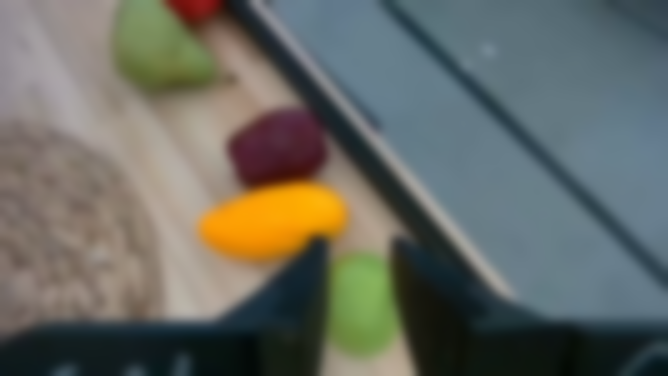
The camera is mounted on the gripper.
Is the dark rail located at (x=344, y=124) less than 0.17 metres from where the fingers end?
No
